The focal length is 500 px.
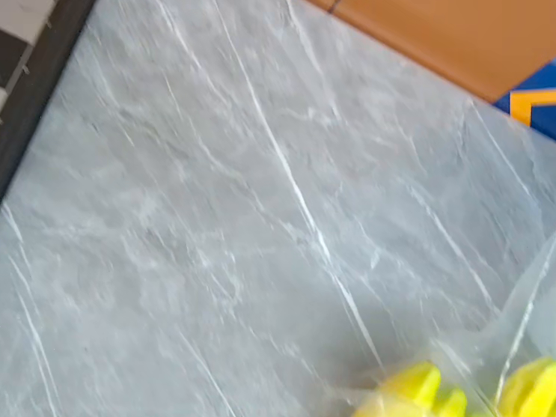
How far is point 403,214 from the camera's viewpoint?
431mm

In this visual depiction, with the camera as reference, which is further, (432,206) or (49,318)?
(432,206)

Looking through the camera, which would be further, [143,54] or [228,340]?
[143,54]

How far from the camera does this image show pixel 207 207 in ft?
1.17

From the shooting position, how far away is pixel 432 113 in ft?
1.60

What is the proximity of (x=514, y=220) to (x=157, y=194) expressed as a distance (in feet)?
1.10

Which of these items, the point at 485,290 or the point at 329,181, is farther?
the point at 485,290

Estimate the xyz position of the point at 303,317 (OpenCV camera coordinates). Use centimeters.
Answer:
(1.7, 7.3, 35.9)

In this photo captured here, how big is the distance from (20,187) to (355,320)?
247 millimetres

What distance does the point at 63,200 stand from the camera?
31.7cm

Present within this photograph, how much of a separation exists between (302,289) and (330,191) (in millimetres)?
83

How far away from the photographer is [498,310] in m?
0.44

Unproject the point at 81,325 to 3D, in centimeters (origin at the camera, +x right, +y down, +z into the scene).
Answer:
(-12.0, 6.6, 29.6)

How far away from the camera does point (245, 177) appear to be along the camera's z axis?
1.242 ft

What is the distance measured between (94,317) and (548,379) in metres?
0.32

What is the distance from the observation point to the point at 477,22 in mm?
484

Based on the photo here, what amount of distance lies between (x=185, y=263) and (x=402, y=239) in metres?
0.19

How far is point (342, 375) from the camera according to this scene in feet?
1.17

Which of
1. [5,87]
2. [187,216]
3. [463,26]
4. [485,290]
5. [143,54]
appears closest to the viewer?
[5,87]

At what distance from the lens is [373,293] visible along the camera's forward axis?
39.1 cm

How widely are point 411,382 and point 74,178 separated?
248 millimetres

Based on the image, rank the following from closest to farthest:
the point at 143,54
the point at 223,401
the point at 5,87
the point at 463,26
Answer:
1. the point at 5,87
2. the point at 223,401
3. the point at 143,54
4. the point at 463,26

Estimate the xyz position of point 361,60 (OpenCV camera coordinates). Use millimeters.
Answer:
(74, -127, 472)
